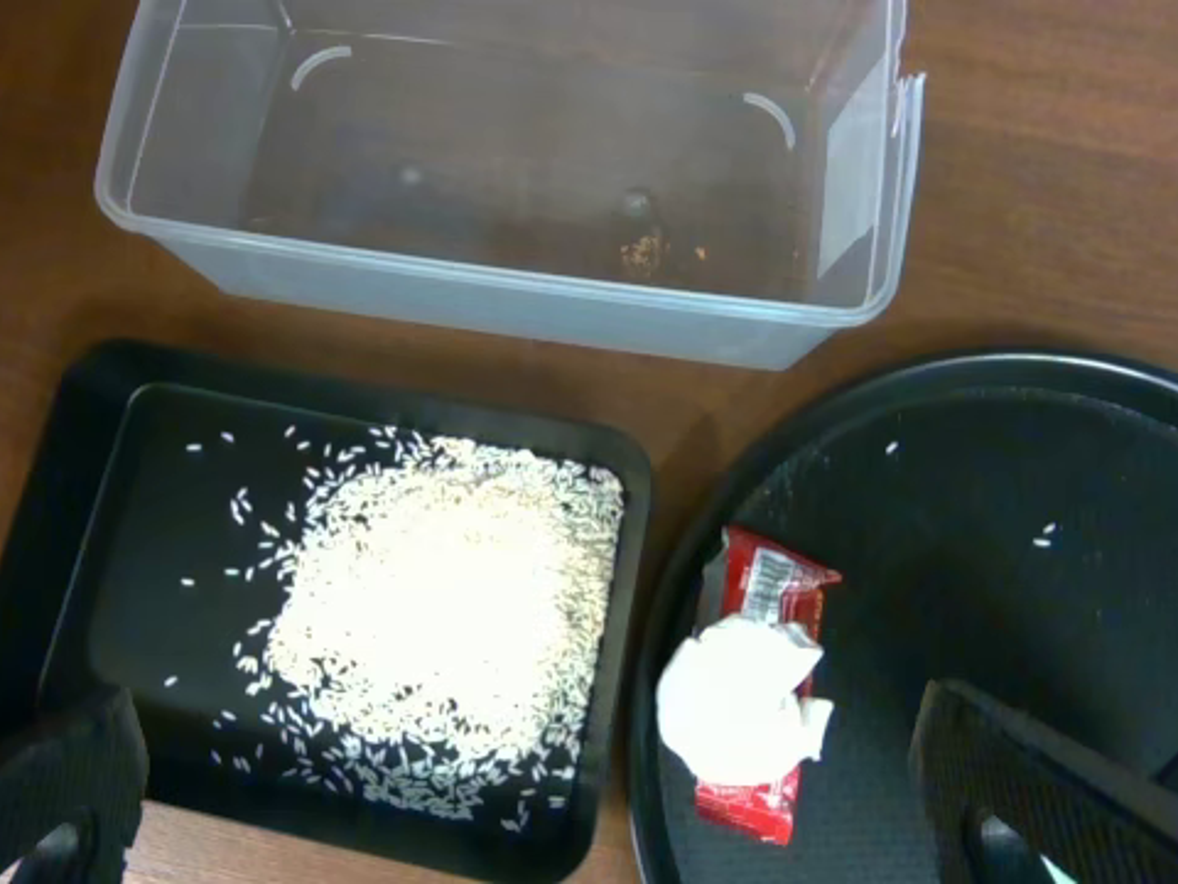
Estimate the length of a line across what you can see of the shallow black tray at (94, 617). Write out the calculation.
True span ≈ 27.2 cm
Opposite edges: (7, 546), (621, 668)
Span in the image = √((621 - 7)² + (668 - 546)²) = 626 px
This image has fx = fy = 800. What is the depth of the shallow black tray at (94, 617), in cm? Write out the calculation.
Distance from the camera = focal length · true span / span in the image = 800 · 27.2 / 626 = 34.8 cm
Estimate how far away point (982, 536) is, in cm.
36.7
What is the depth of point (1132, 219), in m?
0.405
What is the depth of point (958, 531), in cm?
36.8
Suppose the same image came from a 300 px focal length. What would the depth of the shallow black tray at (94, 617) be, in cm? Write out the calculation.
Distance from the camera = focal length · true span / span in the image = 300 · 27.2 / 626 = 13.0 cm
